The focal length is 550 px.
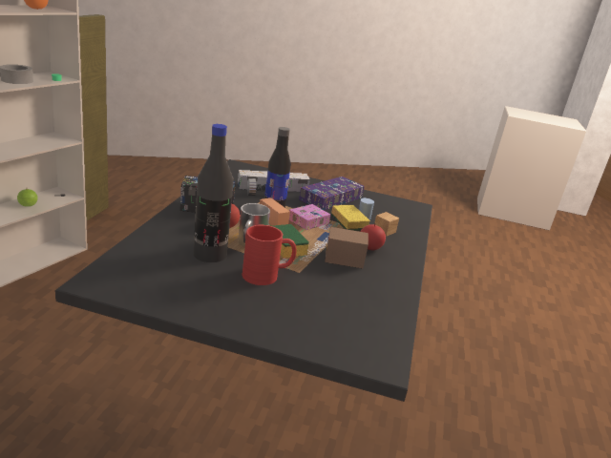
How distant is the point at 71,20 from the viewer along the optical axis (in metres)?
2.126

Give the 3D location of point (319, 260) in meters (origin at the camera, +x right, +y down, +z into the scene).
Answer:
(0.033, 0.075, 1.304)

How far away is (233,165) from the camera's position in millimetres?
1798

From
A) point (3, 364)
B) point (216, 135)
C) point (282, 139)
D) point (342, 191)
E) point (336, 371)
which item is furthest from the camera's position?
point (3, 364)

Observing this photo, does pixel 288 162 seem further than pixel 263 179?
No

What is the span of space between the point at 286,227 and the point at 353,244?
0.182 meters

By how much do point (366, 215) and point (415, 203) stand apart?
0.249 metres

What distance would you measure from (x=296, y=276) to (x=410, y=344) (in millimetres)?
303

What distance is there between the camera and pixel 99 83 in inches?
103.26

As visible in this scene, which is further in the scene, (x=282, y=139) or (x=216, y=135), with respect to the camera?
(x=282, y=139)

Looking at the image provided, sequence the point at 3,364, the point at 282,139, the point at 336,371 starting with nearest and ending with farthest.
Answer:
the point at 336,371
the point at 282,139
the point at 3,364

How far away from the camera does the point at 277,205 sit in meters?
1.439

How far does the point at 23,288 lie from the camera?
87.19 inches

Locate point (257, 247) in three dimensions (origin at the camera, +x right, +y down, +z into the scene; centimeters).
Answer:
(-9.9, 3.8, 113.4)

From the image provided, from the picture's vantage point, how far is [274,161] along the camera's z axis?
4.745ft

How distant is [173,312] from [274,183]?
1.748ft

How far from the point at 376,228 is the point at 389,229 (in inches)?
4.49

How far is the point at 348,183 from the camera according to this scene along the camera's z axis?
5.519ft

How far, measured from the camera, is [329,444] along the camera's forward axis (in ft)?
5.635

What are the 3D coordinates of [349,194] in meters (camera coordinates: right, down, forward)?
(0.132, -0.103, 1.640)

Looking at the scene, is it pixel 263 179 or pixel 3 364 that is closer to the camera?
pixel 263 179

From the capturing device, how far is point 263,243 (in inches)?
44.41

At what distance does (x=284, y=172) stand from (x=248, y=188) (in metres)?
0.169
